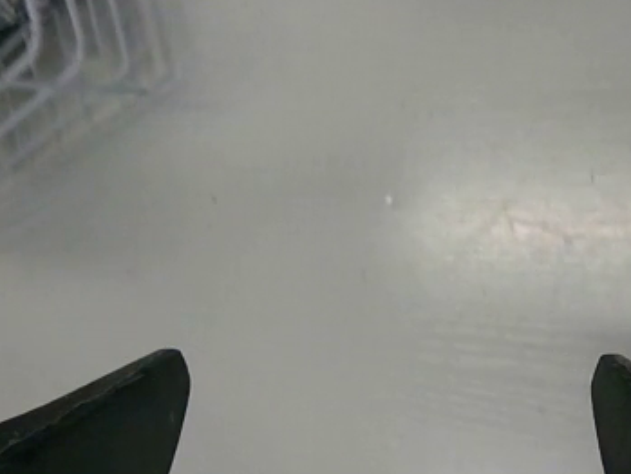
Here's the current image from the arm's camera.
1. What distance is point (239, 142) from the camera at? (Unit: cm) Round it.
Approx. 37 centimeters
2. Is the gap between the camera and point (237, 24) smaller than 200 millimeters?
No
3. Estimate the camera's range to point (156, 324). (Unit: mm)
Approx. 404 millimeters
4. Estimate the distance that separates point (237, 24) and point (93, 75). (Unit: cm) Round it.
Approx. 12 centimeters
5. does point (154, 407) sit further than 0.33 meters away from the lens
No
